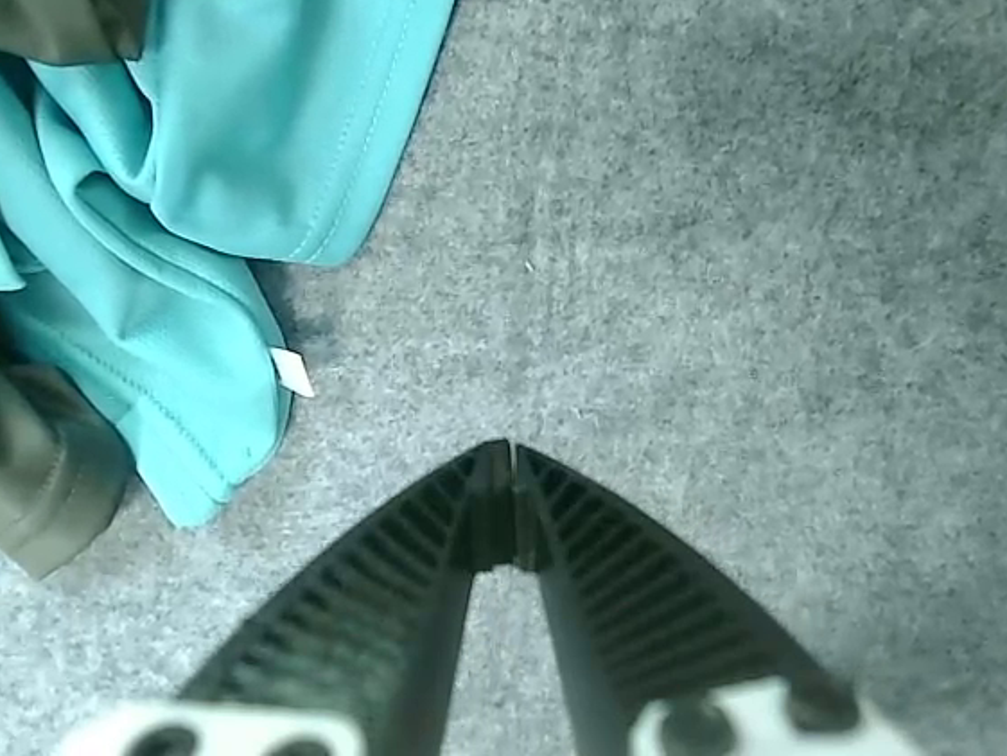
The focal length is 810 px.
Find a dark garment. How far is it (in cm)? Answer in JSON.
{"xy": [40, 487], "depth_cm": 21.5}
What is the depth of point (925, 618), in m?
0.241
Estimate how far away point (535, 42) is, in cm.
21.1
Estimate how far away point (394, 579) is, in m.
0.099
